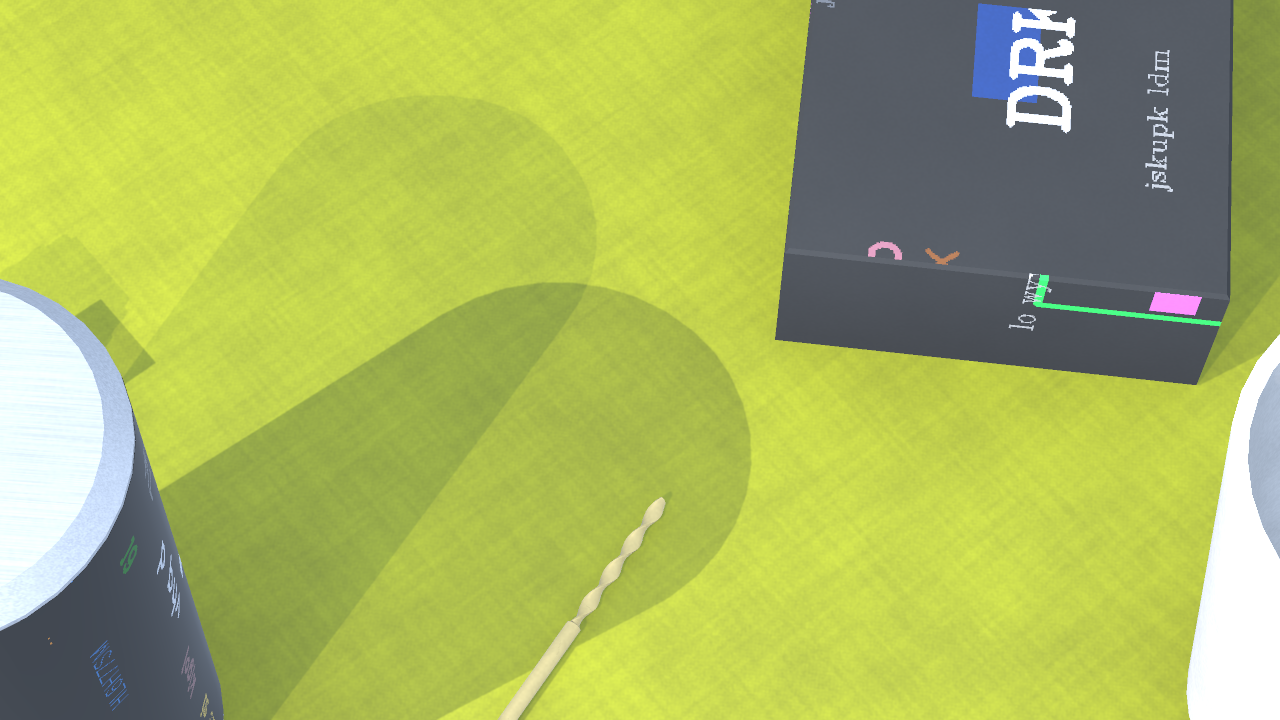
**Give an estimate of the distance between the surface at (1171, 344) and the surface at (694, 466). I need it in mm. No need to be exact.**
100 millimetres

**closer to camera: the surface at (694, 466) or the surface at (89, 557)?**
the surface at (89, 557)

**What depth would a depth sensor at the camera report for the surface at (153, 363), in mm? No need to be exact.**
560 millimetres

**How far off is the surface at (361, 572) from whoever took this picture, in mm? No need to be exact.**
537 millimetres

